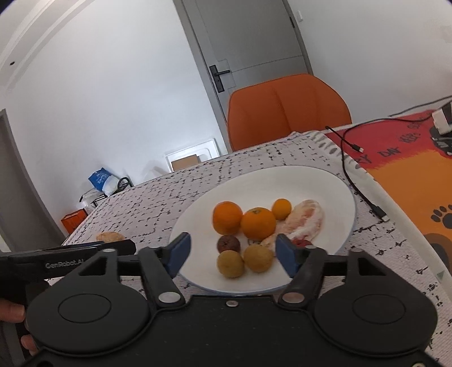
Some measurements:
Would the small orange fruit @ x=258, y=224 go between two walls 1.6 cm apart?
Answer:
no
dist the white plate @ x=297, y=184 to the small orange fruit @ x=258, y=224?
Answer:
9.1 cm
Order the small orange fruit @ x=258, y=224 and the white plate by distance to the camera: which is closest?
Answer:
the small orange fruit
